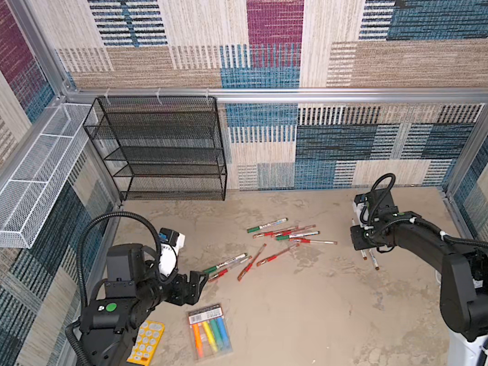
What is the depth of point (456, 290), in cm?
54.5
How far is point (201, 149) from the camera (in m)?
1.136
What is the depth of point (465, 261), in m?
0.550
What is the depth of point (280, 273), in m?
1.023
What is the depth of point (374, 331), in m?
0.906
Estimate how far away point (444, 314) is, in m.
0.590
